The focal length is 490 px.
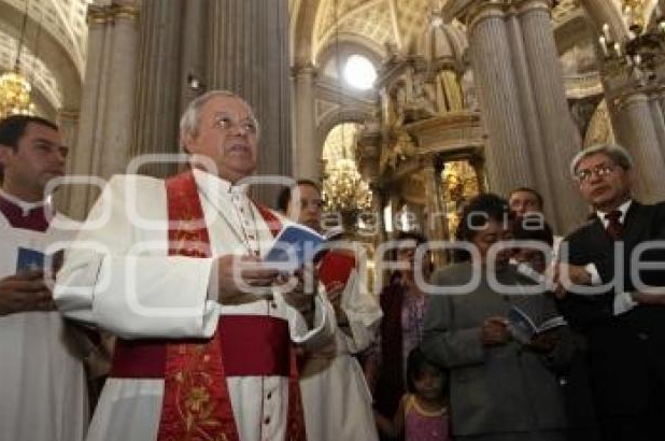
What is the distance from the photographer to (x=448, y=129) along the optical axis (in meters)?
12.0

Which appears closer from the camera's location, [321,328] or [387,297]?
[321,328]

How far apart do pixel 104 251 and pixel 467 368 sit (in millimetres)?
1724

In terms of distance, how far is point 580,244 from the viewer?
2396 mm

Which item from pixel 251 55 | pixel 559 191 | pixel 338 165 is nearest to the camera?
pixel 251 55

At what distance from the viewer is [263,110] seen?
3.83 metres

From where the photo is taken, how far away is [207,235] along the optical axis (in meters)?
1.66

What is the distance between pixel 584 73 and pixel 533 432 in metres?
21.3

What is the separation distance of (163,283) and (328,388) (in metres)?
1.01

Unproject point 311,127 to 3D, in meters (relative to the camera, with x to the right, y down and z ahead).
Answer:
(-0.56, -2.51, 13.41)

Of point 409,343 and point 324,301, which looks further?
point 409,343

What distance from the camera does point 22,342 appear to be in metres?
1.78

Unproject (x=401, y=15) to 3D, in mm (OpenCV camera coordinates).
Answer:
(2347, -6884, 16718)

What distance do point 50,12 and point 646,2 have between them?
16000 millimetres

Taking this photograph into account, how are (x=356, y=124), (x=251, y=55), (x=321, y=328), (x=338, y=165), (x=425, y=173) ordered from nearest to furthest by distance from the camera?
(x=321, y=328) < (x=251, y=55) < (x=425, y=173) < (x=338, y=165) < (x=356, y=124)

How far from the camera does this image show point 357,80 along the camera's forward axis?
1807cm

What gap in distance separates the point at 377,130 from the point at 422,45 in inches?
104

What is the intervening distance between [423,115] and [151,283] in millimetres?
11808

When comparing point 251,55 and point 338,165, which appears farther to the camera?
point 338,165

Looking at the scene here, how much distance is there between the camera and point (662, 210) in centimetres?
221

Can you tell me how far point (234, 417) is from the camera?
140cm

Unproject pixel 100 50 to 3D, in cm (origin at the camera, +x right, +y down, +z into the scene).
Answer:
(-424, -312, 928)

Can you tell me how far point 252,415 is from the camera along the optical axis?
1.45 meters
